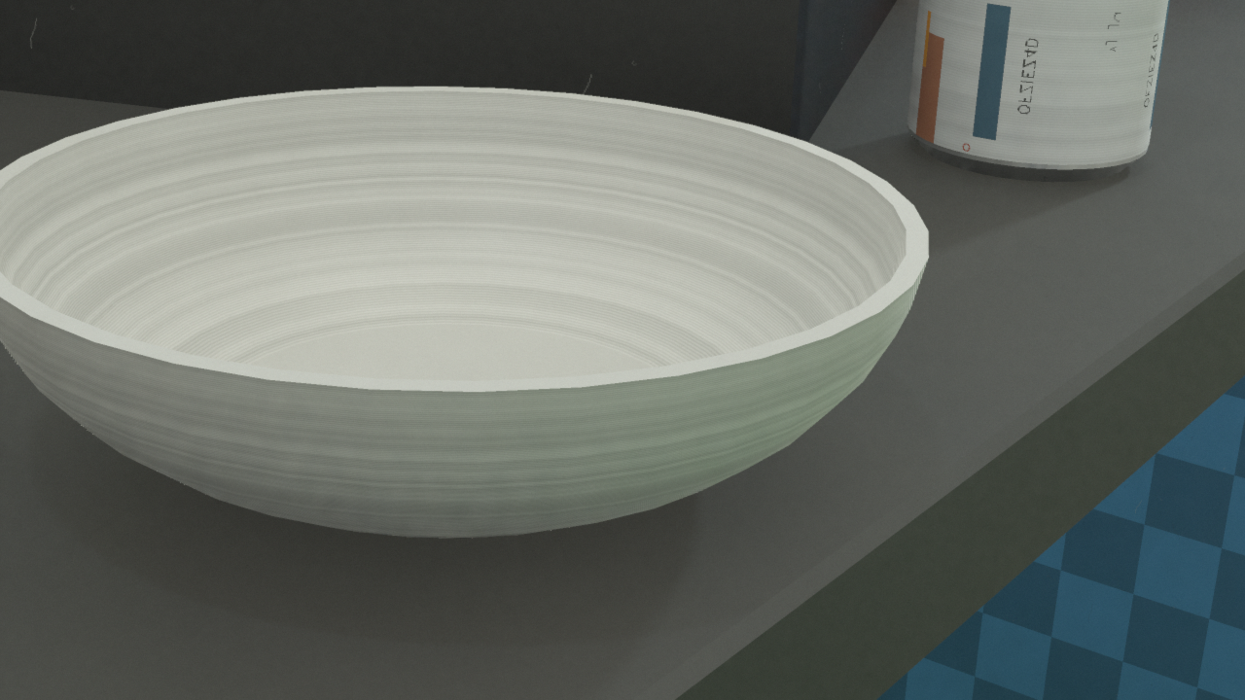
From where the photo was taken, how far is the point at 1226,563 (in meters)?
1.132

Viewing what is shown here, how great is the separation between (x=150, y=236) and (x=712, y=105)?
14.7cm

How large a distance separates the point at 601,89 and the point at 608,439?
0.683 ft

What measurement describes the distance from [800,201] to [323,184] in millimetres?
79

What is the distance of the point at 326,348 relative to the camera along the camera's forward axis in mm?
301

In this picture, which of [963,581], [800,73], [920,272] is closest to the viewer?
[920,272]

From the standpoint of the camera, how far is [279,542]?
0.819ft

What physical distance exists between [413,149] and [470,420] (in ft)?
0.406

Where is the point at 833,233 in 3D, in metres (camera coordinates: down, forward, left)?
(-0.017, 0.292, -0.032)

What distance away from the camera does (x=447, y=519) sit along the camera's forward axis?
8.87 inches

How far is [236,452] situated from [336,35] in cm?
22.2

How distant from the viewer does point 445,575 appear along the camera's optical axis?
243 millimetres

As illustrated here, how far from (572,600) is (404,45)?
21.1 centimetres

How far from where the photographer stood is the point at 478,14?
41.4 cm

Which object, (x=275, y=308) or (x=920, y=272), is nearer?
(x=920, y=272)

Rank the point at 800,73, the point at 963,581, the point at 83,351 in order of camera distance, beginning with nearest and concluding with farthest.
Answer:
the point at 83,351 < the point at 963,581 < the point at 800,73

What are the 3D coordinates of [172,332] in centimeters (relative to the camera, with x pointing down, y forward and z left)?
(-0.3, 29.0, 6.7)

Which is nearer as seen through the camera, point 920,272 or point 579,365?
point 920,272

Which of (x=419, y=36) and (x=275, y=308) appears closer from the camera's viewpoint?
(x=275, y=308)

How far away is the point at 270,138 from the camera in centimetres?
31.6

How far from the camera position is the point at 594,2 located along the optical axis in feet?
1.335

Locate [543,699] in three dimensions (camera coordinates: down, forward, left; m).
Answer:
(0.039, 0.218, 0.009)

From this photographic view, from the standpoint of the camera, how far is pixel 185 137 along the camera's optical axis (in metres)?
0.307
